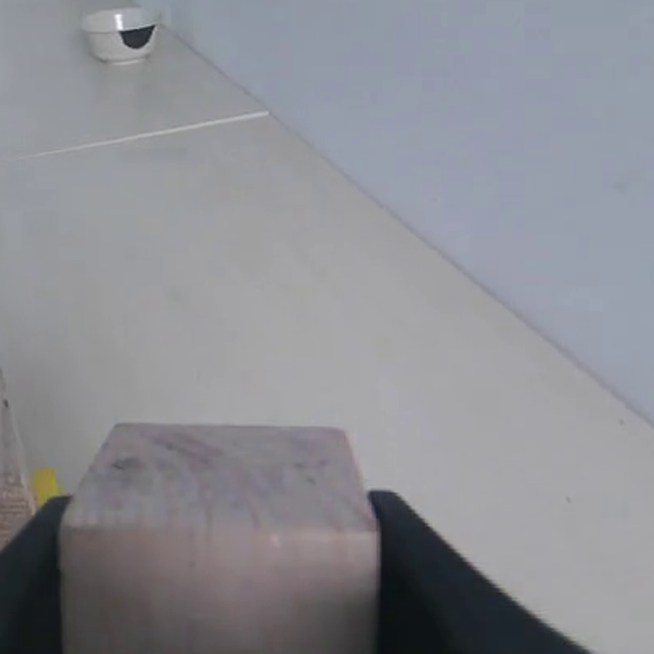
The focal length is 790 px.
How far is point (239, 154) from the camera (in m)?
0.847
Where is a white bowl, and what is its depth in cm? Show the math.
Position in the image: (123, 33)
Edges: (86, 35), (155, 35)
Span in pixels = 155 - 86 = 69 px
Actual span: about 9.9 cm
Distance from the camera = focal length * actual span / span in pixels = 790 * 9.9 / 69 = 113.3 cm
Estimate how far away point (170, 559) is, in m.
0.095
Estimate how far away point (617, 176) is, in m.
0.453
